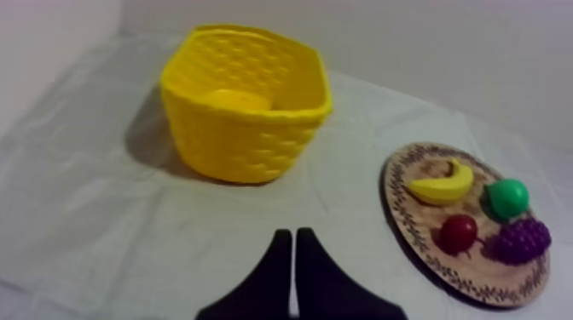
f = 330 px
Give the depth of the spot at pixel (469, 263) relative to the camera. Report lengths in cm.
Around 35.0 centimetres
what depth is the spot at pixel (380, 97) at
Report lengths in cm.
Around 66.3 centimetres
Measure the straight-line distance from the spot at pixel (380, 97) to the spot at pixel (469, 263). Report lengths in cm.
Around 41.0 centimetres
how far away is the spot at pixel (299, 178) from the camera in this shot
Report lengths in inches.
Around 16.5 inches
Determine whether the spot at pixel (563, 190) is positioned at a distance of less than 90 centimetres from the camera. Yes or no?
Yes
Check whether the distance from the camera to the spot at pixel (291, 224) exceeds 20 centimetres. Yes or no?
Yes
